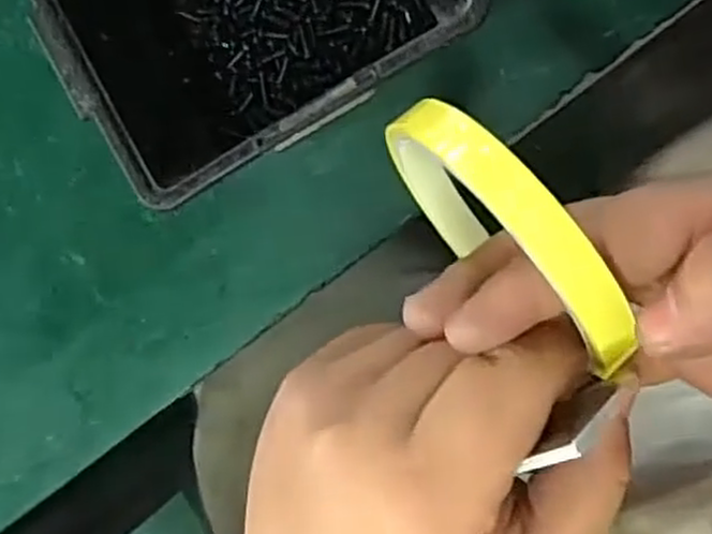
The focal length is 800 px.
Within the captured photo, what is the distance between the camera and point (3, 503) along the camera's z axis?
32.5 cm

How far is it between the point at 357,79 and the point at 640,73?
27.9 cm

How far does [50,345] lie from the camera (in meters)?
0.313

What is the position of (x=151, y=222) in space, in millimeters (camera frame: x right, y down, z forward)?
(-77, -18, 306)

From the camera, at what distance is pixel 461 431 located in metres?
0.181

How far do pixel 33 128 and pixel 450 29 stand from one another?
0.178 meters

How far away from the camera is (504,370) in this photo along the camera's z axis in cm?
18.7

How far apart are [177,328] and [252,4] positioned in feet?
0.403

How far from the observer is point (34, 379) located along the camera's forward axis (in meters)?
0.316

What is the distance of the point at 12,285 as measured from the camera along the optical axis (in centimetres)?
31.6

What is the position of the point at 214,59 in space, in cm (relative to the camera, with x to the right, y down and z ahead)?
(-5.1, -7.5, 28.3)

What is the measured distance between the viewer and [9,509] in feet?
1.068

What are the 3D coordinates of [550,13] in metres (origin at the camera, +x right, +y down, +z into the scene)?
(0.069, -0.090, 0.273)

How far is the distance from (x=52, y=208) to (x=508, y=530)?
20.7cm

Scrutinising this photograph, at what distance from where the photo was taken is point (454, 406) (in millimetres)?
186

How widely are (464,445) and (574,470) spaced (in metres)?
0.041

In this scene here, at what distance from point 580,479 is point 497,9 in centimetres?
16.2

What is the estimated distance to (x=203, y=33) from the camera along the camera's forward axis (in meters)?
0.283
